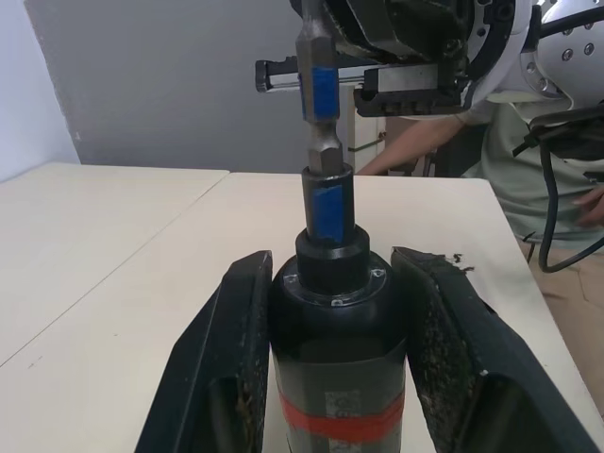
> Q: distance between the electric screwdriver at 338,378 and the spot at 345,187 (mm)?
40
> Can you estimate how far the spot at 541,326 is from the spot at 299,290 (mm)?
268
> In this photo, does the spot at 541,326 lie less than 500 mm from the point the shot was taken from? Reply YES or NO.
YES
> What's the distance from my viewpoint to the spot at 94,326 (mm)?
296
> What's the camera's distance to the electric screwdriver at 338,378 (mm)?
77
